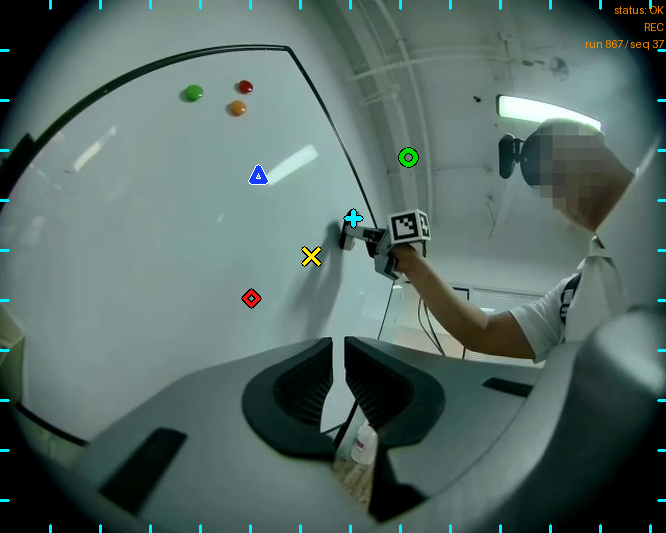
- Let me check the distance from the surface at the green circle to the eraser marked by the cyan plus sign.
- 181.0 centimeters
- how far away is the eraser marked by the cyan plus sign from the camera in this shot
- Roughly 39.9 centimeters from the viewpoint.
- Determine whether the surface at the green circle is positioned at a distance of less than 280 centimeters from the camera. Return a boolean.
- True
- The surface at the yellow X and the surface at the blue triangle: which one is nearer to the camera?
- The surface at the blue triangle sits closer.
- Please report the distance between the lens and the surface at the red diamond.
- About 25.0 centimeters from the camera.
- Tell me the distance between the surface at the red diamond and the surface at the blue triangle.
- It comes to 21.9 centimeters.
